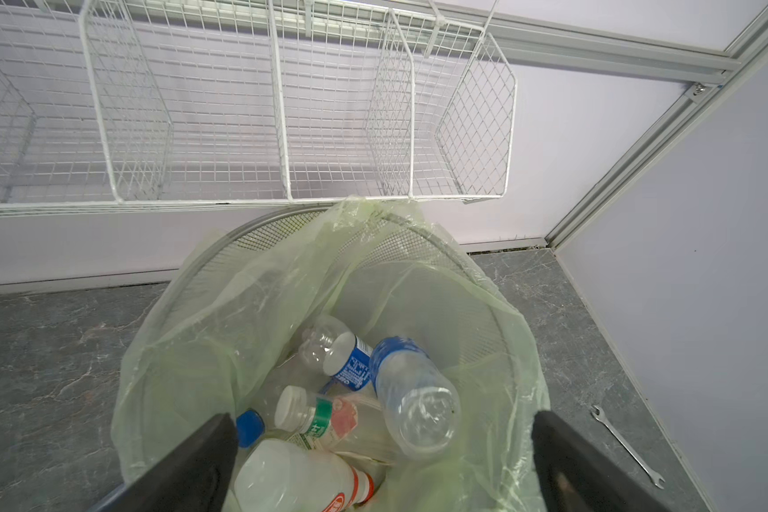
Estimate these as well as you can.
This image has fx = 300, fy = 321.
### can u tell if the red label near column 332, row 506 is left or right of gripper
Looks like left.

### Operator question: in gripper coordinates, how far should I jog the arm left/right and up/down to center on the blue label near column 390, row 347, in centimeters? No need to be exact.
Move 2 centimeters to the right and 14 centimeters down.

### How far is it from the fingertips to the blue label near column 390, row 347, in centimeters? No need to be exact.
Around 24 centimeters, I'd say.

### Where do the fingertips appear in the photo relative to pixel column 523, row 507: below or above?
The fingertips appear above pixel column 523, row 507 in the photo.

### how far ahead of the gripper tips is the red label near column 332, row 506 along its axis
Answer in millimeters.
Close to 102 millimeters.

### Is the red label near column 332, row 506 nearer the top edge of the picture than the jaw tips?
No.

